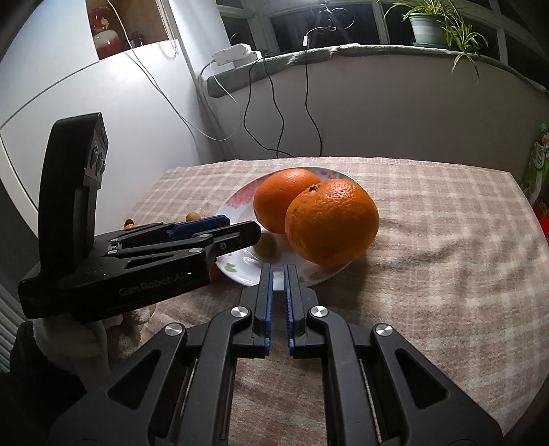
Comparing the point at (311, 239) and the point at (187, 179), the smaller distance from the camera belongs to the point at (311, 239).
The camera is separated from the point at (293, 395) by 11.5 cm.
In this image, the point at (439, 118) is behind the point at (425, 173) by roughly 15.1 cm.
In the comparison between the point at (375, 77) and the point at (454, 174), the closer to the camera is the point at (454, 174).
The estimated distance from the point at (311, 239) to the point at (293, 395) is 12.1 cm.
